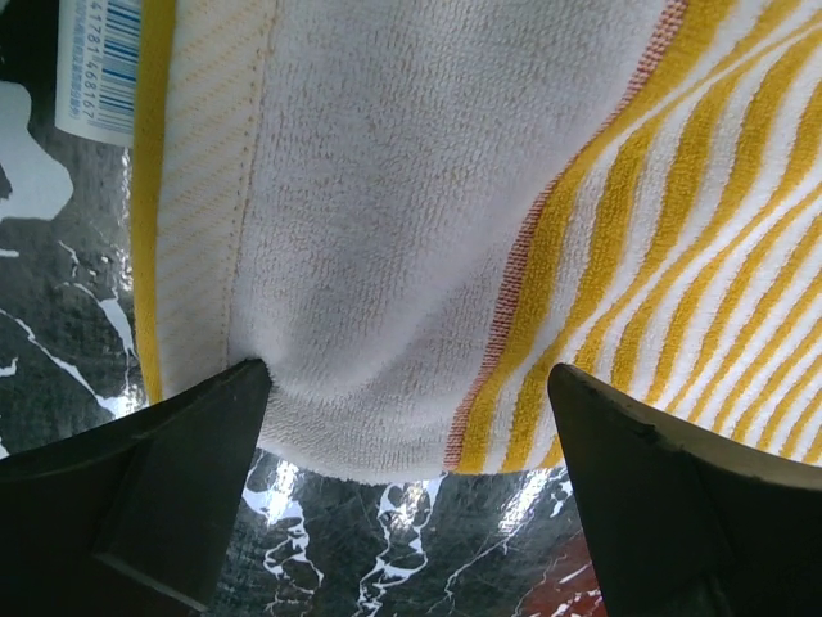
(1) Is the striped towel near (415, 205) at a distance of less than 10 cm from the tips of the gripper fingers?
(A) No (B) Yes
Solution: B
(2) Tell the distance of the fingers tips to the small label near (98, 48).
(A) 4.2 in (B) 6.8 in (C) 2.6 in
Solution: A
